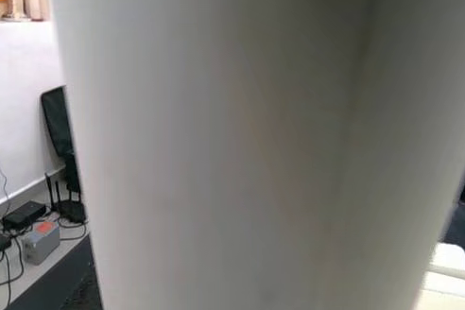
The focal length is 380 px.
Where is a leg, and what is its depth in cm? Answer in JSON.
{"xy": [236, 198], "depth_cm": 4.8}
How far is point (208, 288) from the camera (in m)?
0.054
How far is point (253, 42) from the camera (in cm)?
4.2
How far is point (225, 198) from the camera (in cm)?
4.9
